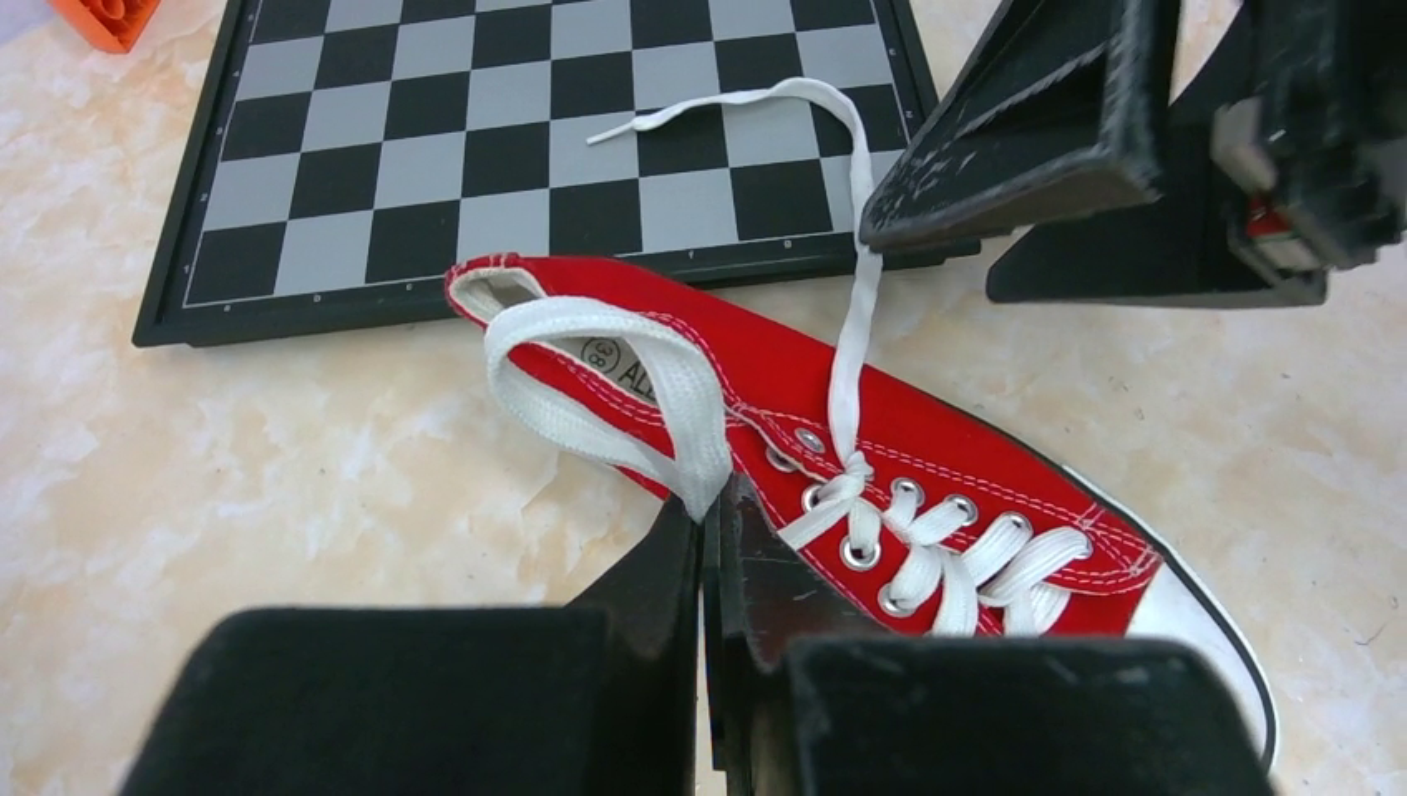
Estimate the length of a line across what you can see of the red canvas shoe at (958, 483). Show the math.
Actual size ≈ 24.2 cm
Endpoints: (551, 257), (1244, 642)
Size in the image = √((1244 - 551)² + (642 - 257)²) = 793 px
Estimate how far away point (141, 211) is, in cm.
32.1
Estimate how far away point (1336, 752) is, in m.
0.21
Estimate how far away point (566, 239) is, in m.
0.27
